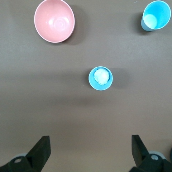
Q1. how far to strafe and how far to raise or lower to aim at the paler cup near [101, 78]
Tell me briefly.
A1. 0.016 metres right and 0.051 metres up.

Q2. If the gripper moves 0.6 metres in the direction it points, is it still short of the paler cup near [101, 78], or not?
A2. no

